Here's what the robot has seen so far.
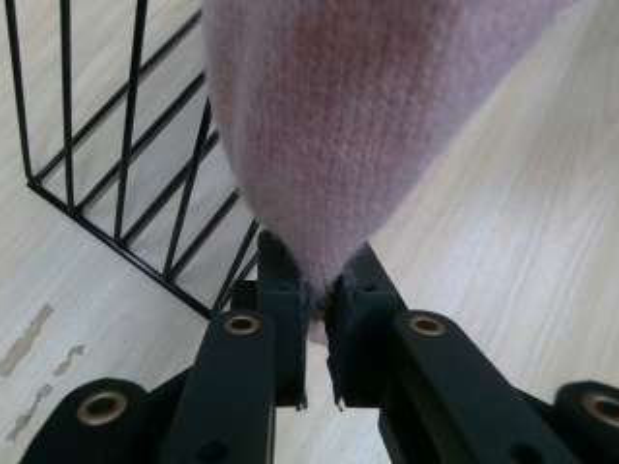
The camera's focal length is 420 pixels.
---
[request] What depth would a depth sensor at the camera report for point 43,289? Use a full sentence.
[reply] The z-distance from the camera to point 43,289 is 20.8 cm.
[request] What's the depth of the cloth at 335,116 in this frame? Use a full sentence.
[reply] The cloth at 335,116 appears at a camera distance of 7.2 cm.
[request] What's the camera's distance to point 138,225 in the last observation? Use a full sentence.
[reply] Along the camera's viewing axis, point 138,225 in the last observation is 22.2 cm out.
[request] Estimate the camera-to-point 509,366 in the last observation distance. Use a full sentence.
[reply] The estimated depth of point 509,366 in the last observation from the camera is 23.3 cm.
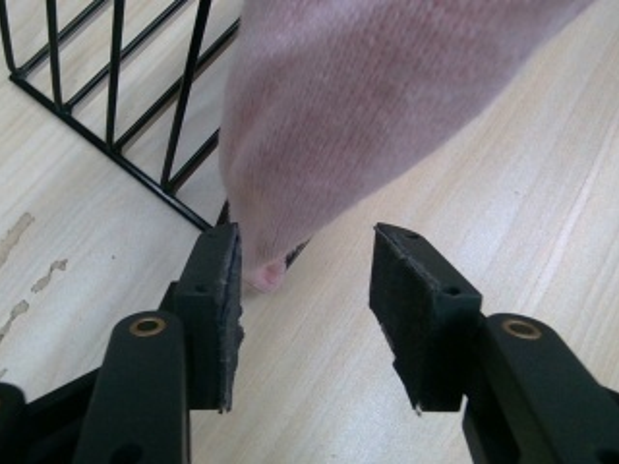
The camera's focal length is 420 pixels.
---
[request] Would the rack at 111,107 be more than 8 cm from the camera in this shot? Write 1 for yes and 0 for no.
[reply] 1
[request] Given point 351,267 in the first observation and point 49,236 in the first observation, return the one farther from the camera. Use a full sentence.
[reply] Ranking point 351,267 in the first observation and point 49,236 in the first observation by depth, the farther comes out as point 49,236 in the first observation.
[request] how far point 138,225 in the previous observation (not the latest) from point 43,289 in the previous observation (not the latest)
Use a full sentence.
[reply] A straight line from point 138,225 in the previous observation (not the latest) to point 43,289 in the previous observation (not the latest) would be 5.9 cm long.
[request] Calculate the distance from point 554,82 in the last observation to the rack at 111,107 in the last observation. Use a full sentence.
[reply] Taking depth into account, point 554,82 in the last observation and the rack at 111,107 in the last observation are 22.4 cm apart.
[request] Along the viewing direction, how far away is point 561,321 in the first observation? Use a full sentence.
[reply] Measured from the camera, point 561,321 in the first observation is 24.4 cm away.
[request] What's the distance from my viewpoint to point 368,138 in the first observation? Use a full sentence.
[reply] The range from the camera to point 368,138 in the first observation is 7.3 cm.
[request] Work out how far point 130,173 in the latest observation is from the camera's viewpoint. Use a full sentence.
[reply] The camera sees point 130,173 in the latest observation at a depth of 18.7 cm.
